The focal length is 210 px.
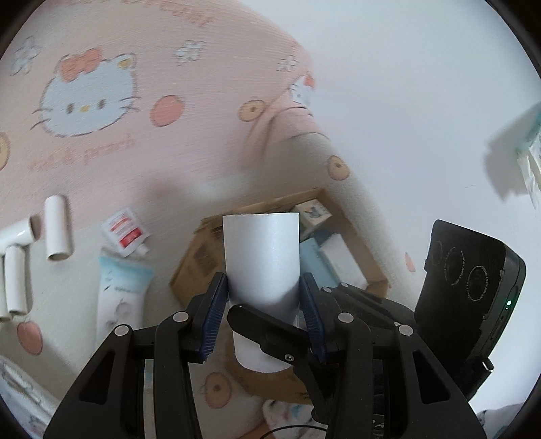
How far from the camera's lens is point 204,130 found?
1.326ft

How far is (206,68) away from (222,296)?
1.312 ft

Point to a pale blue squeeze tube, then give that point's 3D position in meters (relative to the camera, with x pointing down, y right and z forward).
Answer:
(118,290), at (0.091, -0.202, 0.221)

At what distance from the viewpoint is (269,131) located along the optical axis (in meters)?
0.450

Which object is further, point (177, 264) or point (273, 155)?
point (273, 155)

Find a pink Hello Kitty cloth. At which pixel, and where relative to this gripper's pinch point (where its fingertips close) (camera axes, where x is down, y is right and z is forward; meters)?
(135, 152), offset (-0.171, -0.245, 0.185)

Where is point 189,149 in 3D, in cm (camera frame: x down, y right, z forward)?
(-16.3, -16.5, 40.3)

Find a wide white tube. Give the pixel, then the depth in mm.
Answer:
(262, 270), 104 mm

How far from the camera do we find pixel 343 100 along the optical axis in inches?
17.62

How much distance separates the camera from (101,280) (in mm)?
212

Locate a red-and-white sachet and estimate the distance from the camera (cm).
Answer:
(125, 233), 29.1 cm

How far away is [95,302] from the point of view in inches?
8.38

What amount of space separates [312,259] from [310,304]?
25.7 centimetres

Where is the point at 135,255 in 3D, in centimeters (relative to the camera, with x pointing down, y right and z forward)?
(5.0, -21.8, 29.3)

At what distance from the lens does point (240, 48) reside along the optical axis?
0.303 m

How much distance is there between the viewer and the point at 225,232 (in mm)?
113

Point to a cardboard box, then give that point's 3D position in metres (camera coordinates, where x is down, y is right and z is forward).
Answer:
(355, 243), at (0.037, 0.176, 0.382)

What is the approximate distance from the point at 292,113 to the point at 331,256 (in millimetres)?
322

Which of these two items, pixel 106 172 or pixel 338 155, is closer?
pixel 106 172

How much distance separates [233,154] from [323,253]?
0.320 metres

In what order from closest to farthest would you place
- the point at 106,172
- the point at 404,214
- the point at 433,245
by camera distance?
the point at 433,245, the point at 106,172, the point at 404,214

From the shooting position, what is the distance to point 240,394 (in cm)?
25.8
